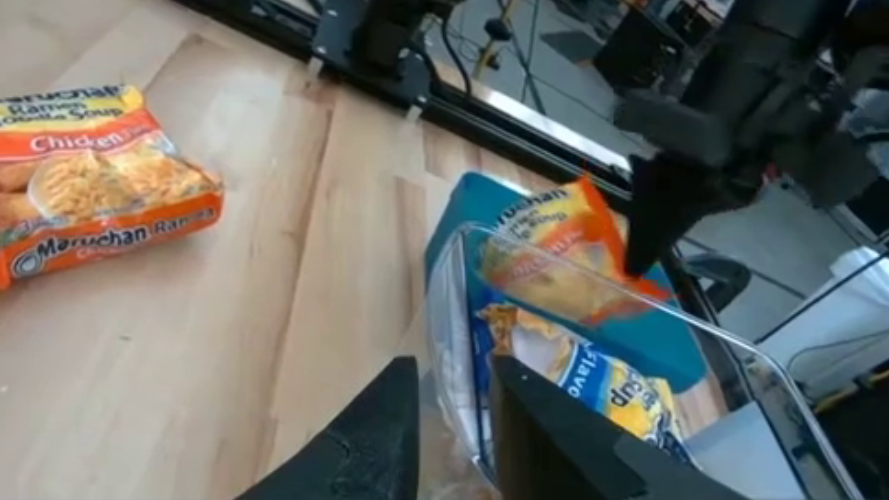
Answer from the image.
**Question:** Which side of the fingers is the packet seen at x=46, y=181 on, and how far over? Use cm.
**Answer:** 17.7 cm left

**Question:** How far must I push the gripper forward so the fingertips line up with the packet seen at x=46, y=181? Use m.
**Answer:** Approximately 0.177 m

